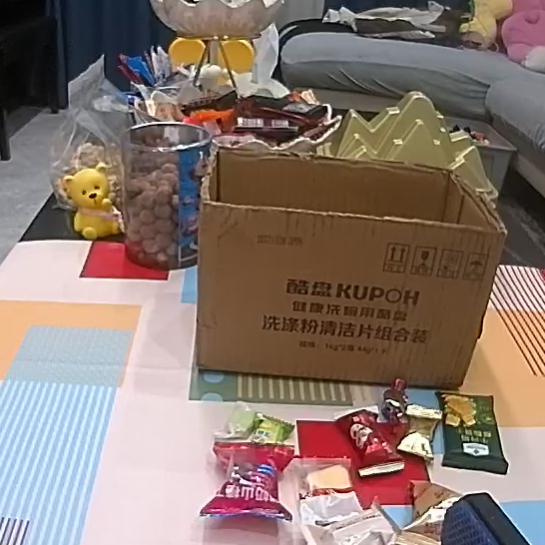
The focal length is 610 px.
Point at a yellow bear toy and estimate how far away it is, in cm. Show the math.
Pixel: (88, 192)
Opposite edges: (80, 168), (101, 238)
Apparent size = √((101 − 80)² + (238 − 168)²) = 73 px
Physical size ≈ 8.9 cm
Depth = focal length × physical size ÷ apparent size = 610 × 8.9 ÷ 73 = 74.4 cm
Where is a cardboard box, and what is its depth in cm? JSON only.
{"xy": [332, 269], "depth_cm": 45.1}
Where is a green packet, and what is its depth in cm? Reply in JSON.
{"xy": [471, 430], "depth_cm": 44.6}
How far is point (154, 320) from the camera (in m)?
0.590
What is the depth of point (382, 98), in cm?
203.8
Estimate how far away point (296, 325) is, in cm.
48.2
